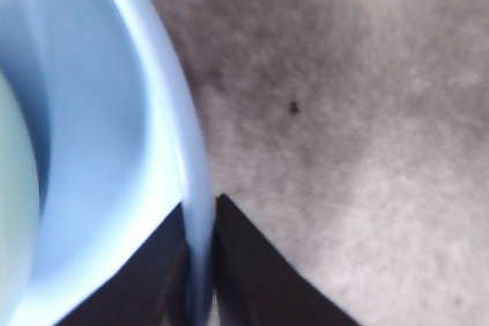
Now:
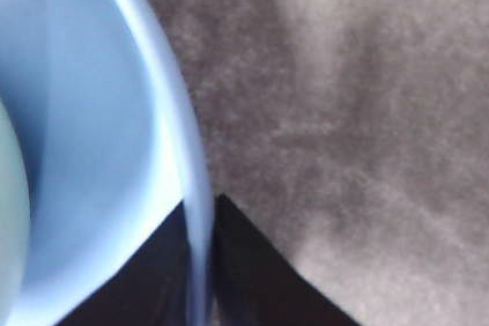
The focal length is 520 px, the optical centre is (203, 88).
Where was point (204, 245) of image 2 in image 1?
moved
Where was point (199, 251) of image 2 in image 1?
moved
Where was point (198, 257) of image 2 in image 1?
moved
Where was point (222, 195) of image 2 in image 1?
on the gripper
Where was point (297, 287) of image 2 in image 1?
on the gripper
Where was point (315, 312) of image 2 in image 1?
on the gripper
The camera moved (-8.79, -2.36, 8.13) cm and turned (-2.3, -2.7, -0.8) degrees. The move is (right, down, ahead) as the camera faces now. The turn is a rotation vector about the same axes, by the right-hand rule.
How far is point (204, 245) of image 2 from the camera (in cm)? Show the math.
Same point in image 1: it moved, so can't triangulate
Estimated depth ≈ 10.1 cm
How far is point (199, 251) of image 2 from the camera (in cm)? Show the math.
Same point in image 1: it moved, so can't triangulate
Estimated depth ≈ 10.1 cm
